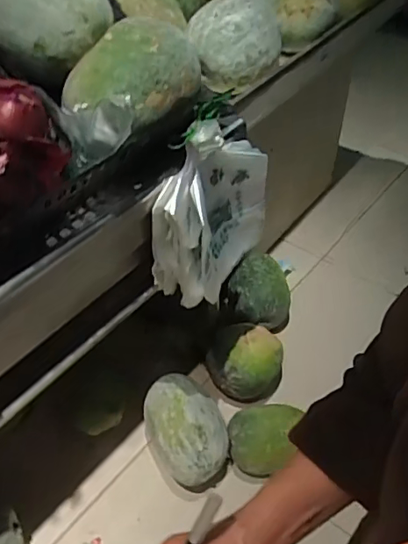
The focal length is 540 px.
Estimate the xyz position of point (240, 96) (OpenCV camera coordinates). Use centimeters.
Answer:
(9.0, -42.5, 132.0)

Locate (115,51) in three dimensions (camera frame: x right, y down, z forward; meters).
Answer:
(-0.139, -0.347, 0.855)

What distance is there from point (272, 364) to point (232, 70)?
0.813 meters

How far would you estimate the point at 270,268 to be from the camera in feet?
6.159

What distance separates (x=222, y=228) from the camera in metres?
1.196

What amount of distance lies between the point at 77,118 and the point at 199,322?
1.142 metres

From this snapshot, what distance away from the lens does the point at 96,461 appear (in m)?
1.525

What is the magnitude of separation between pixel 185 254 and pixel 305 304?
1.181m

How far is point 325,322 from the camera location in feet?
7.255

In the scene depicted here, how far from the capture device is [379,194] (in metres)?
2.664

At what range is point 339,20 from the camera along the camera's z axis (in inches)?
63.67

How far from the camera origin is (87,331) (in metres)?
1.115

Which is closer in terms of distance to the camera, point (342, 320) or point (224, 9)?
point (224, 9)

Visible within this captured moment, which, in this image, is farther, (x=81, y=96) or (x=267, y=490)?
(x=81, y=96)

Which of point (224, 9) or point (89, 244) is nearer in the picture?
point (89, 244)

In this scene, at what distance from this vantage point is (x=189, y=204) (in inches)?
41.06

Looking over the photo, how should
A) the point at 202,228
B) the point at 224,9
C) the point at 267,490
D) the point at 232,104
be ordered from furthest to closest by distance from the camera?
the point at 224,9, the point at 232,104, the point at 202,228, the point at 267,490

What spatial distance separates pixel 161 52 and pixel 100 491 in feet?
3.796

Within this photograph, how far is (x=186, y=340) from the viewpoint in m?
1.860

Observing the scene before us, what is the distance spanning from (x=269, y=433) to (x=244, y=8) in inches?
42.27

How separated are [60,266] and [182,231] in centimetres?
24.5

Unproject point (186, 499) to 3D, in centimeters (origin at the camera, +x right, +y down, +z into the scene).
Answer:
(-4.8, 62.2, 144.5)

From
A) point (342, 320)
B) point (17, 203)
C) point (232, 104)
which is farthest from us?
point (342, 320)
